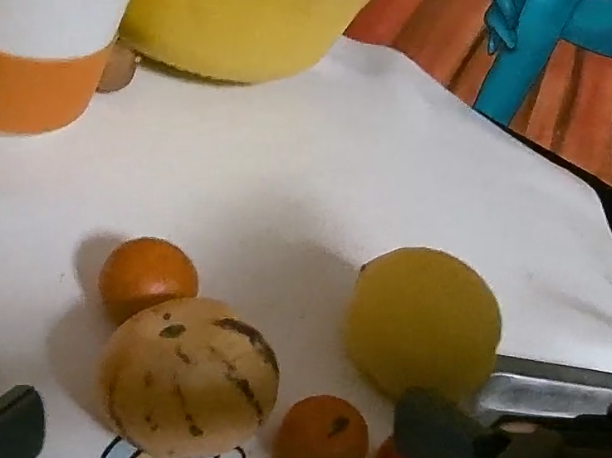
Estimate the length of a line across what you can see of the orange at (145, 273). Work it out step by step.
Physical span ≈ 3.2 cm
Endpoints: (99, 292), (187, 257)
Span in pixels = √((187 - 99)² + (292 - 257)²) = 95 px
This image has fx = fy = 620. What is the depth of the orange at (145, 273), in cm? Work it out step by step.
Distance = focal length · physical span / span in pixels = 620 · 3.2 / 95 = 20.9 cm
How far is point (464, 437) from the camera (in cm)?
11.1
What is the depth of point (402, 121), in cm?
40.8
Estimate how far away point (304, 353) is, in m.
0.230
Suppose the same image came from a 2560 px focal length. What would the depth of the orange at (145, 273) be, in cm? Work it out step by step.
Distance = focal length · physical span / span in pixels = 2560 · 3.2 / 95 = 86.2 cm
